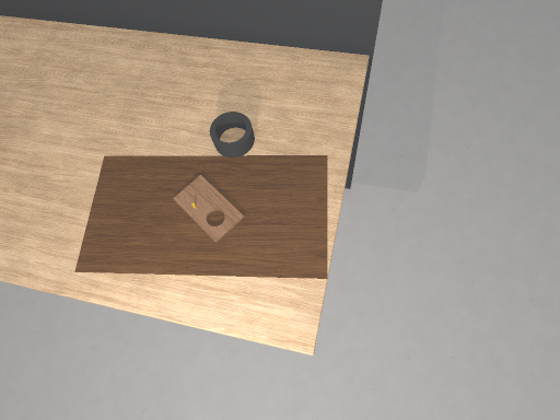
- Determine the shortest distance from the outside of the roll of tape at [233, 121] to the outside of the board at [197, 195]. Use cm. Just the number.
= 7
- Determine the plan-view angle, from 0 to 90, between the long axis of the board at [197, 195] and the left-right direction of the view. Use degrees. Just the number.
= 46
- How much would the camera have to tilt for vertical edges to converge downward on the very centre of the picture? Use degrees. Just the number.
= 24
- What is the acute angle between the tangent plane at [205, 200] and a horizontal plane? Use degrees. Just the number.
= 0
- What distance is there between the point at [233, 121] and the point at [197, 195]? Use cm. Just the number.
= 21
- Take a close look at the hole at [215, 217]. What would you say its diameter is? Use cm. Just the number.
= 4
